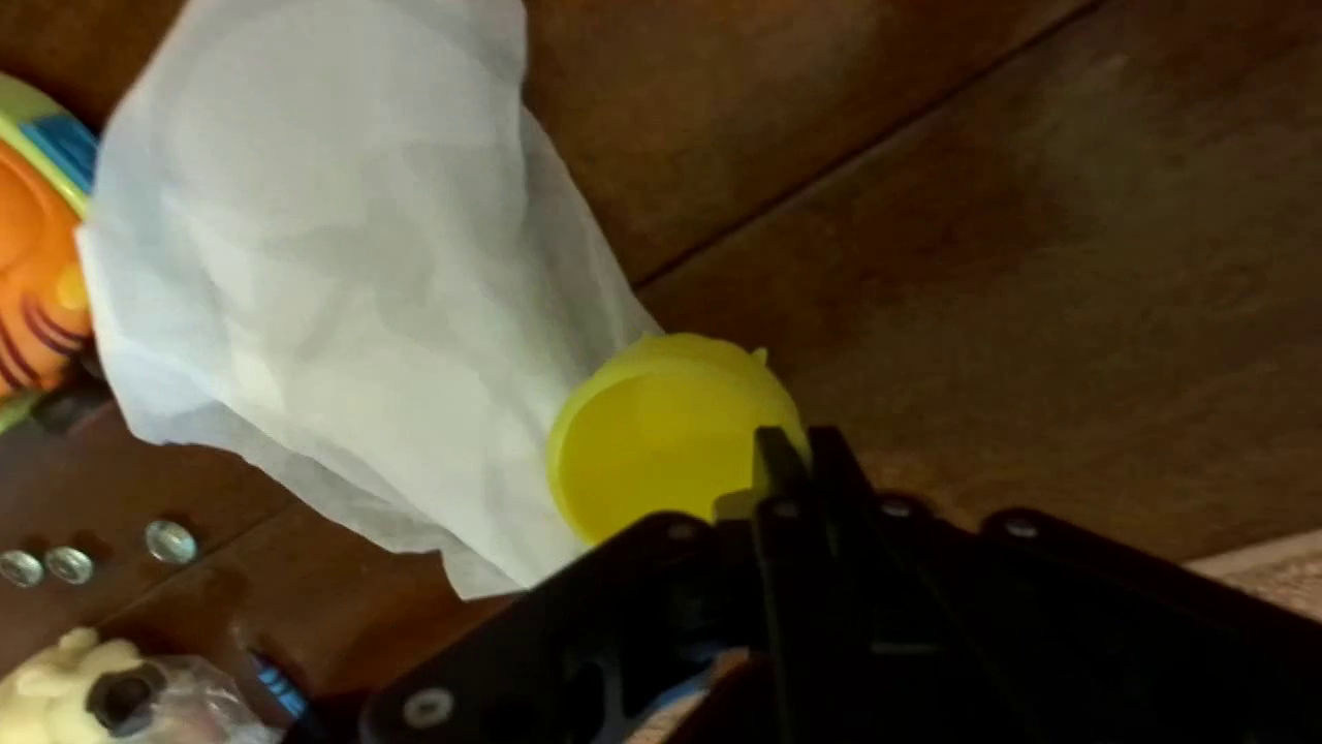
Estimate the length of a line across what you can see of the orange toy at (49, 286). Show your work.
Actual size ≈ 8.0 cm
Endpoints: (49, 97), (49, 390)
Apparent size = 390 - 97 = 293 px
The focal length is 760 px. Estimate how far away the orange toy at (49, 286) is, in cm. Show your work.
Distance from the camera = focal length · actual size / apparent size = 760 · 8.0 / 293 = 20.8 cm
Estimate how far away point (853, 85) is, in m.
0.166
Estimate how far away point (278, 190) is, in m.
0.160
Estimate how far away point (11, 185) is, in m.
0.189
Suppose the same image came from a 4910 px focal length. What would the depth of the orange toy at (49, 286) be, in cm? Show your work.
Distance from the camera = focal length · actual size / apparent size = 4910 · 8.0 / 293 = 134.1 cm
